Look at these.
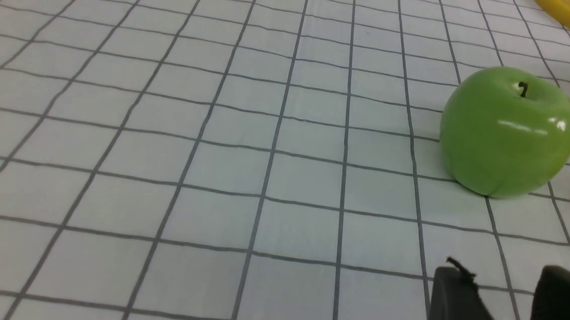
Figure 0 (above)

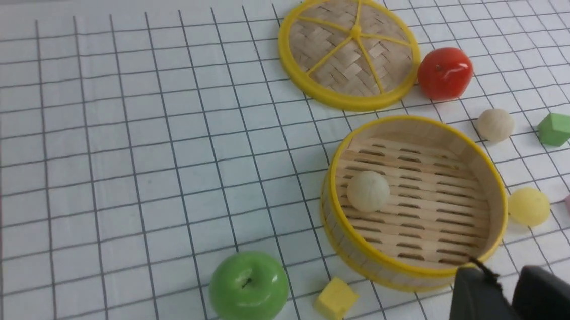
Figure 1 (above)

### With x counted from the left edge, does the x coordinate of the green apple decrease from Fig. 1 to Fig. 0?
No.

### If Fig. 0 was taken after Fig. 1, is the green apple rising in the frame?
Yes.

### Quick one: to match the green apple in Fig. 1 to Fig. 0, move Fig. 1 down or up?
Up.

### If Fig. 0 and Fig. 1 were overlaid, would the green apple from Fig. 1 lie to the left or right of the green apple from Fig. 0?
Left.

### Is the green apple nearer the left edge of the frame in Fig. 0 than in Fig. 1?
No.

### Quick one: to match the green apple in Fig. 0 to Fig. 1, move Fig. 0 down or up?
Down.

